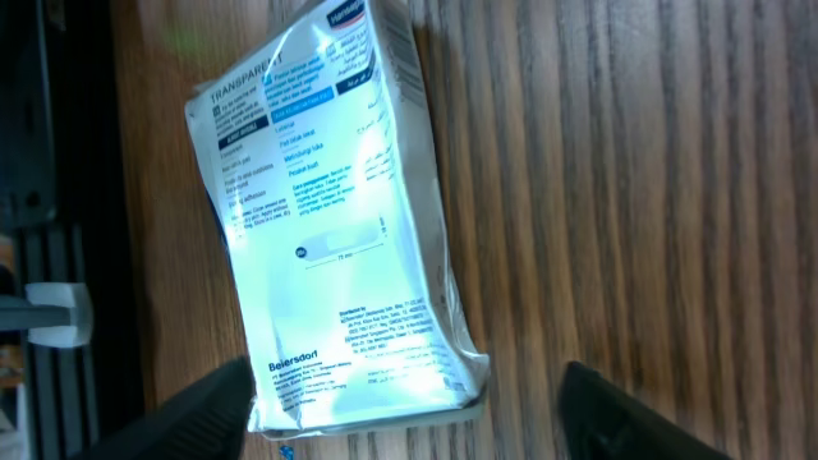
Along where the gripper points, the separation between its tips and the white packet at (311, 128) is 1.7 inches.
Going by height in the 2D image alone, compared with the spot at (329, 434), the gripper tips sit higher.
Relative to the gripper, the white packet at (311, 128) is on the left.
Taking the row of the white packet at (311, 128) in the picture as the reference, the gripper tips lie below it.
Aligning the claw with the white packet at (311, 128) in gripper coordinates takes 1.0 inches to the left and 1.9 inches up.
